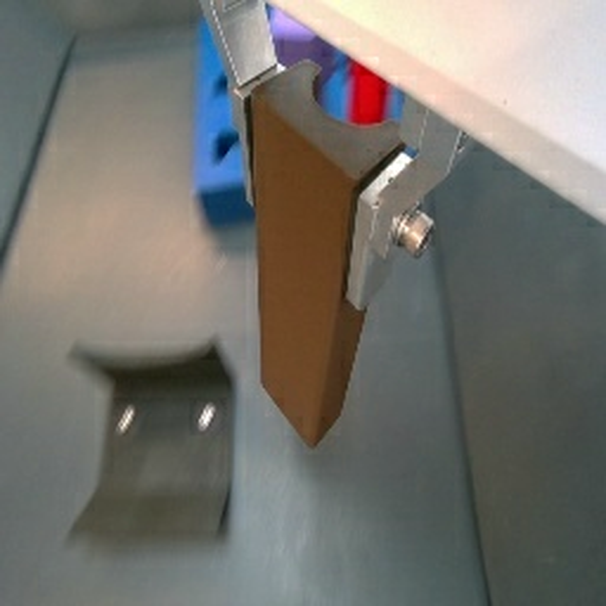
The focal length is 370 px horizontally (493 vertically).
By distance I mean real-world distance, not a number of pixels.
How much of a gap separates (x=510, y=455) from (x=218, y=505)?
0.232 meters

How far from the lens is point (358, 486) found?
317 mm

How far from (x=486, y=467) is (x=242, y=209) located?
297mm

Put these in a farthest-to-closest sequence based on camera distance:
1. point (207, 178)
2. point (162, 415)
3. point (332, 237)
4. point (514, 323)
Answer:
point (207, 178)
point (162, 415)
point (514, 323)
point (332, 237)

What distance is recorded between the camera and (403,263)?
1.278 feet

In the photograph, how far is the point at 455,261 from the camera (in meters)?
0.363

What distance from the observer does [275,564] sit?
30.0cm

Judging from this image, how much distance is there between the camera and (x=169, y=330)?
0.381 metres

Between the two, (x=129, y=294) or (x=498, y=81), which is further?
(x=129, y=294)

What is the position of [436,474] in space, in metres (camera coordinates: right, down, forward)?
(0.121, 0.111, 0.316)

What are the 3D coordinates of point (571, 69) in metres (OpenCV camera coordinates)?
(0.045, -0.029, 0.060)

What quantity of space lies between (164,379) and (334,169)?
0.907 ft

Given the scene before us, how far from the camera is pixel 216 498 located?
0.306 m

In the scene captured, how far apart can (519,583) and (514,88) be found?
293 millimetres

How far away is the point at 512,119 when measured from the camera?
0.219 feet

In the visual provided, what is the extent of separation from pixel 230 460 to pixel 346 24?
0.982 feet

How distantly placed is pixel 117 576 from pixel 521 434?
1.106ft

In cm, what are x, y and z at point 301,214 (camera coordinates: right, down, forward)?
(0.2, -2.4, 13.2)

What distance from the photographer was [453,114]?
7.4cm

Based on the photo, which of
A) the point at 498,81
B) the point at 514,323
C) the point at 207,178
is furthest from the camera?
the point at 207,178

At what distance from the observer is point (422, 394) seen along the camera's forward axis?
34.1cm

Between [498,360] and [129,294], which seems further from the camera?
[129,294]
